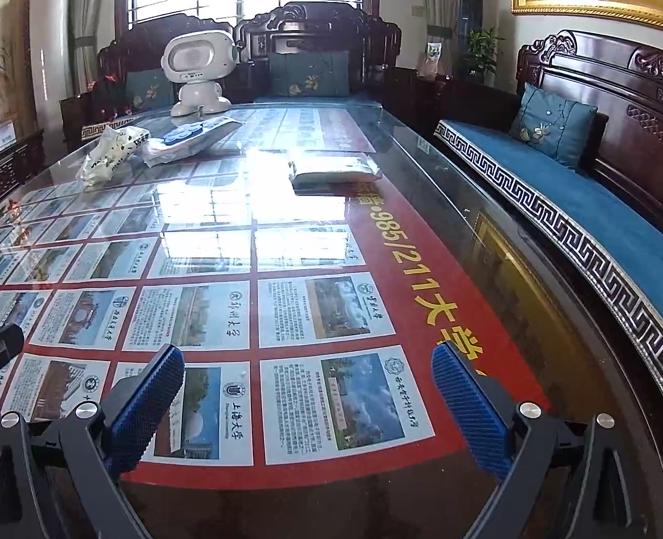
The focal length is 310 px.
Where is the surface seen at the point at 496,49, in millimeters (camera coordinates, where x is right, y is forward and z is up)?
(1118, 1447, 1405)

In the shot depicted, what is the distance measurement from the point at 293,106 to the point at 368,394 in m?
1.049

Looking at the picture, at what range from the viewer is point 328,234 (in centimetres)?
32.0

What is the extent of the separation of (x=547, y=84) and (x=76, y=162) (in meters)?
2.015

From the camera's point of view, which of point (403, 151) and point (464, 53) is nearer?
point (403, 151)

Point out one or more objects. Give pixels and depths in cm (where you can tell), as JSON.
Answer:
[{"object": "blue-cushioned wooden bench", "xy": [586, 221]}, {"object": "folded white packet", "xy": [336, 170], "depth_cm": 41.2}, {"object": "white robot toy", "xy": [198, 71], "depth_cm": 78.7}, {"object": "crumpled white printed bag", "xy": [111, 158], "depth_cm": 40.9}, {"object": "glass-topped table", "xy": [485, 272]}]

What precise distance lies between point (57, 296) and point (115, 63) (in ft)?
7.839

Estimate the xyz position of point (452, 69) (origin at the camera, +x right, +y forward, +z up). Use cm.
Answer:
(78.4, 154.9, 122.0)

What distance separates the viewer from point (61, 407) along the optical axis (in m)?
0.135

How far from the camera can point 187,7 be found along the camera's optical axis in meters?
1.495

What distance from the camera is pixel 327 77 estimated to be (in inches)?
67.10

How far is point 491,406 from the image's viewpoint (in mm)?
73

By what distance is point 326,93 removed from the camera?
174.6 cm

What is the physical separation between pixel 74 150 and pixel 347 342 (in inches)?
84.52

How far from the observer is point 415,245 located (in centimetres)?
31.5

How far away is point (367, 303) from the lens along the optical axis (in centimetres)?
24.3

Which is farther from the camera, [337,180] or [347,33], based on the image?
[347,33]
